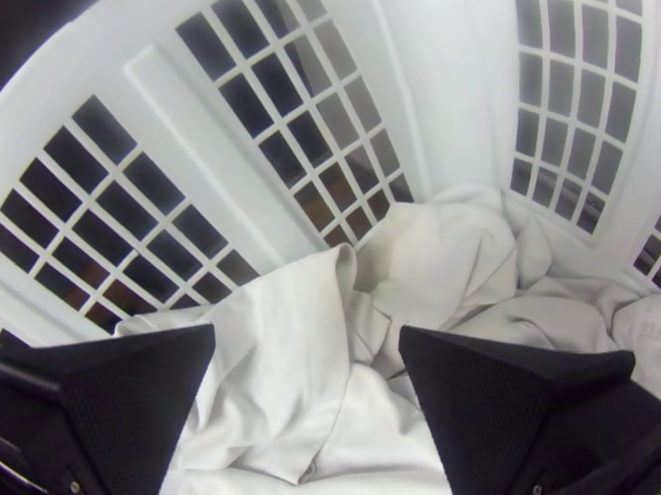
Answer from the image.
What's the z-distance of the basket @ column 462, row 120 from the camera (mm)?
It's 201 mm away.
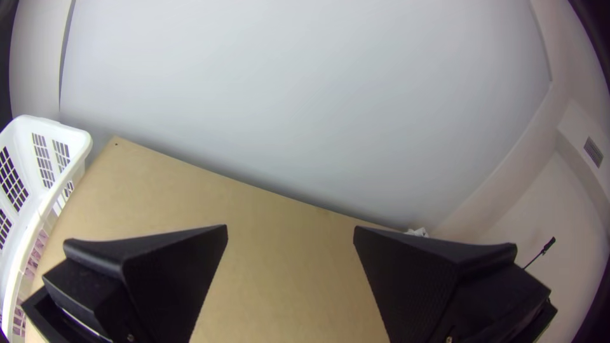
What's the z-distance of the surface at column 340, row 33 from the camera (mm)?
It's 420 mm away.
